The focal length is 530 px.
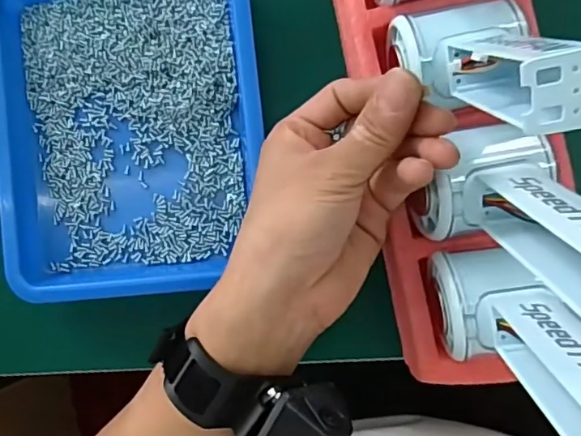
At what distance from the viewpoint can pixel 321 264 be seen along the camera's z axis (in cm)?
25.5

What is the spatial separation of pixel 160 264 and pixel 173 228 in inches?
1.00

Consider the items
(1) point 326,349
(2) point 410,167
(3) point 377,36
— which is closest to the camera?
(2) point 410,167

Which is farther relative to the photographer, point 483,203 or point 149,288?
point 149,288

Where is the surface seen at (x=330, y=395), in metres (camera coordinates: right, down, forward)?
(0.016, 0.082, 0.258)

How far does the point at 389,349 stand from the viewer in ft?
1.13

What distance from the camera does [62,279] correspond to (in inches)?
13.33

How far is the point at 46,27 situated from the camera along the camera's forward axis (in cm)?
33.4

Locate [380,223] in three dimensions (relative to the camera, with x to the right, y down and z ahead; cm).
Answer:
(4.4, 0.2, 29.1)

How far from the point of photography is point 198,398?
26.2cm

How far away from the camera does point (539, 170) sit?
0.28 m

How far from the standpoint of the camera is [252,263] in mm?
248

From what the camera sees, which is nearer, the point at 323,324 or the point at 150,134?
the point at 323,324

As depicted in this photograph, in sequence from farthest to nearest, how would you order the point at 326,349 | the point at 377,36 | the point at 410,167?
1. the point at 326,349
2. the point at 377,36
3. the point at 410,167

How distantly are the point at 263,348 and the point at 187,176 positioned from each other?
0.436 feet

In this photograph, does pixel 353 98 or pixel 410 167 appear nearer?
pixel 410 167

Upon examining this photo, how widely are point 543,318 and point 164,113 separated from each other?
9.26 inches

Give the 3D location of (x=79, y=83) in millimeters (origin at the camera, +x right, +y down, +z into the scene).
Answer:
(-142, -91, 338)

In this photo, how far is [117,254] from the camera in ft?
1.12

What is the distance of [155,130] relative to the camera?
1.119 ft

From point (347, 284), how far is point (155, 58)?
0.621 ft

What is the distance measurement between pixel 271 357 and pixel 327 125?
0.12m

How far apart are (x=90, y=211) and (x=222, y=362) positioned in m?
0.15
